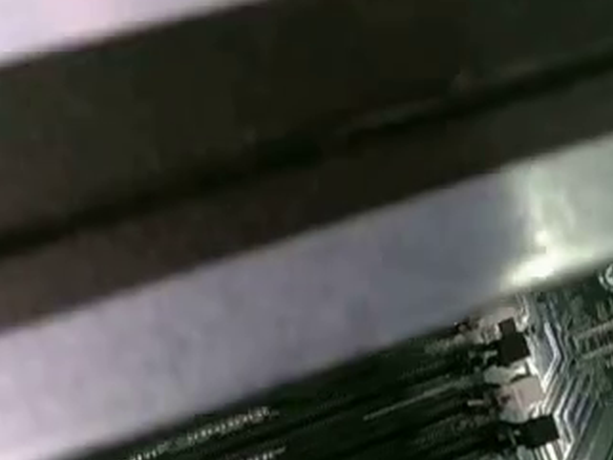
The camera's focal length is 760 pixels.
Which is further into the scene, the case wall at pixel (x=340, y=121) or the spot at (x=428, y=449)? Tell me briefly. The spot at (x=428, y=449) is deeper.
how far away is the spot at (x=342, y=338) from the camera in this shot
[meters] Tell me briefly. Approximately 0.037 metres.
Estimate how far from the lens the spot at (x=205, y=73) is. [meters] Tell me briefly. Looks like 0.037 metres.
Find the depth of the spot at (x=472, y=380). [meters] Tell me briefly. It's 0.182 metres away.
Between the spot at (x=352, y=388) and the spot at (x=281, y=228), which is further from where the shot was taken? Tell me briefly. That's the spot at (x=352, y=388).
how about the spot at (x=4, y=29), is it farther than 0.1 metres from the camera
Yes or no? Yes
